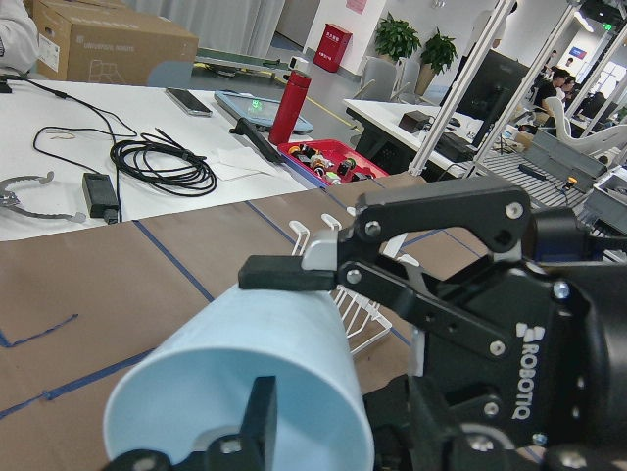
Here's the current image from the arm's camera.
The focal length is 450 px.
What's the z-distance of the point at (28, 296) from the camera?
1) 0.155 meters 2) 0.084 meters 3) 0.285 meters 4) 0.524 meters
4) 0.524 meters
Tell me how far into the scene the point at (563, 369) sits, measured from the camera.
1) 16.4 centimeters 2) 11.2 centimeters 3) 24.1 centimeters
1) 16.4 centimeters
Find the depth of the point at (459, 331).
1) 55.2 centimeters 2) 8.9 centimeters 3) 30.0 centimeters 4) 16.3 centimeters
4) 16.3 centimeters
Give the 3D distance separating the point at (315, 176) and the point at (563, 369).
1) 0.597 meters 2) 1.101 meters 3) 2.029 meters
2) 1.101 meters
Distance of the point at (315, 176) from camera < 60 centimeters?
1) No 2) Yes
1) No
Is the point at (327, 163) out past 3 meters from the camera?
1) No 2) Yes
1) No
